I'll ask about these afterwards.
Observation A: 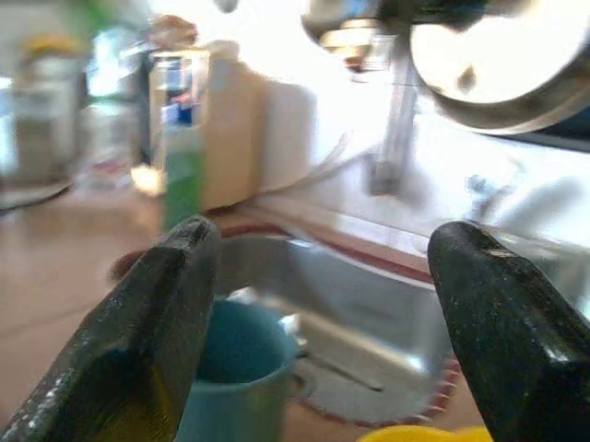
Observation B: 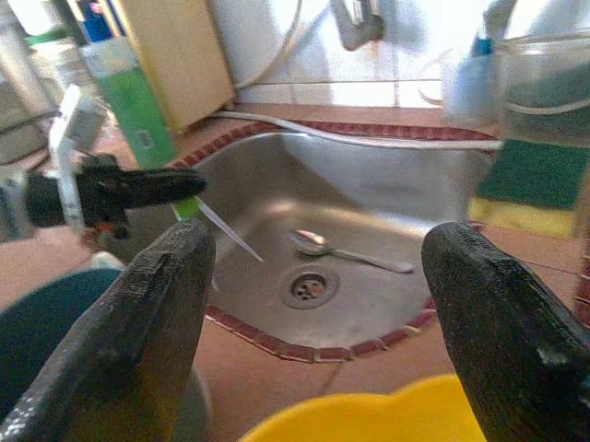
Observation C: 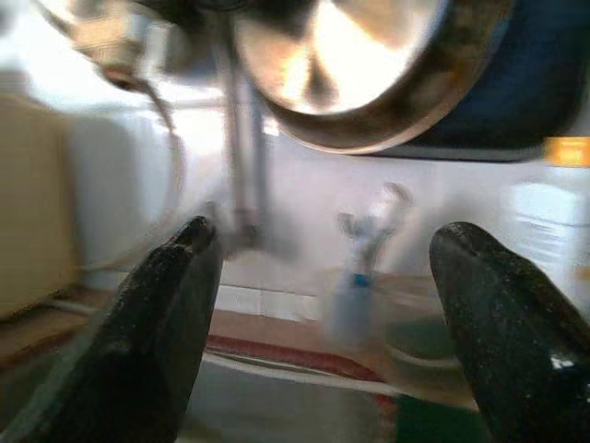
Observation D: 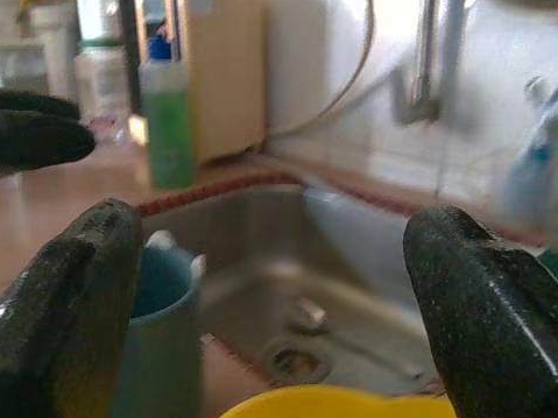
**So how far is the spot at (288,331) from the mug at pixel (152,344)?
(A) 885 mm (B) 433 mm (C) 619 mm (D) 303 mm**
B

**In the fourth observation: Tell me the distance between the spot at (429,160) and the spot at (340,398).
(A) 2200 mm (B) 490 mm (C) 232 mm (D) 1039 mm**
B

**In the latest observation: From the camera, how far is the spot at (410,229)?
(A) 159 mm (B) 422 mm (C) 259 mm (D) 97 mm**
D

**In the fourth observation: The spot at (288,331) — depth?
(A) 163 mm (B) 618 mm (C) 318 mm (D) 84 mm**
B

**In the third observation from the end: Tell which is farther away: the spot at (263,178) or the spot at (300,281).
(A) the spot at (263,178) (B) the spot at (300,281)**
A

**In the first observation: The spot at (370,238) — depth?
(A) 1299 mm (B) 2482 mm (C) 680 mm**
C

